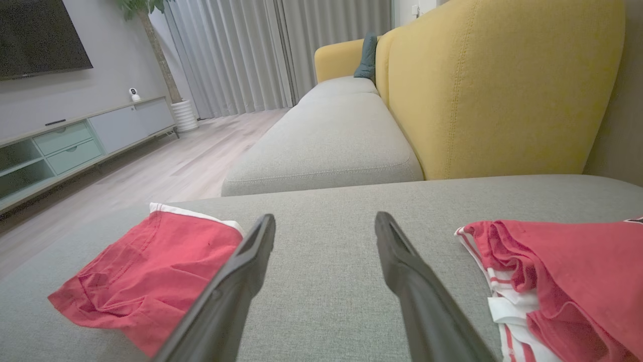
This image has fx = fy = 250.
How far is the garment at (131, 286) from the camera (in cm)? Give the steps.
Actual size ≈ 14.7 cm
Endpoints: (100, 327), (189, 211)
Apparent size = √((189 - 100)² + (327 - 211)²) = 146 px
Distance = focal length · actual size / apparent size = 250 · 14.7 / 146 = 25.2 cm
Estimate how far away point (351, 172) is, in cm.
62.0
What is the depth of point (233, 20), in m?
3.226
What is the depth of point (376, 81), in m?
1.962
